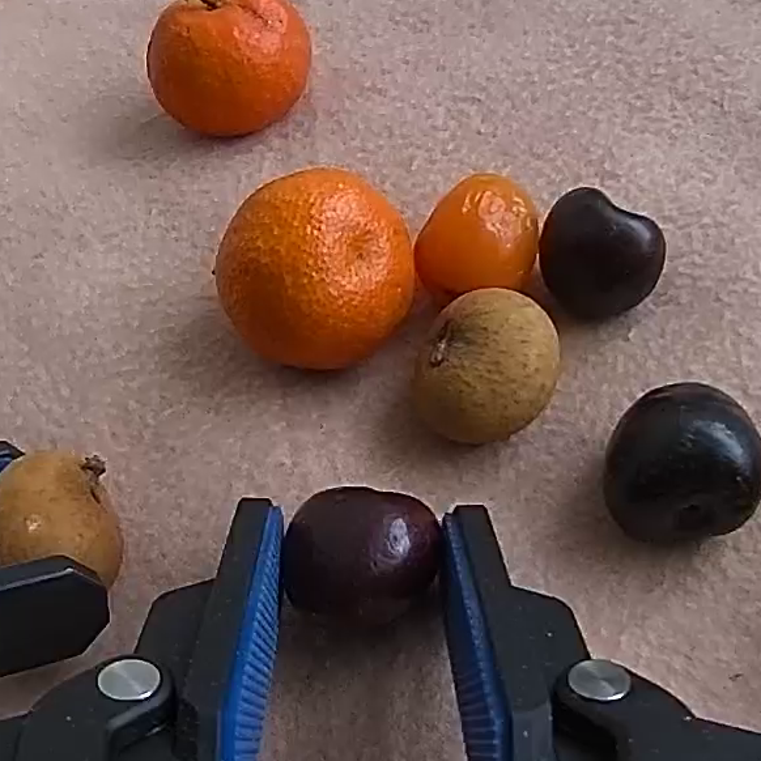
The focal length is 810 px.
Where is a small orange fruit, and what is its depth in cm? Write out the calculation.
Pixel: (314, 262)
Edge pixels: (239, 335), (390, 204)
Span in the image = sqrt((390 - 239)^2 + (335 - 204)^2) = 200 px
Physical span: about 3.6 cm
Distance = focal length * physical span / span in the image = 810 * 3.6 / 200 = 14.6 cm
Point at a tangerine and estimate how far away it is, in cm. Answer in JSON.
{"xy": [226, 55], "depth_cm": 17.8}
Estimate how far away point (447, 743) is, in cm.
11.0
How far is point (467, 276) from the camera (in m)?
0.148
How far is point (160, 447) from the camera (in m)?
0.147
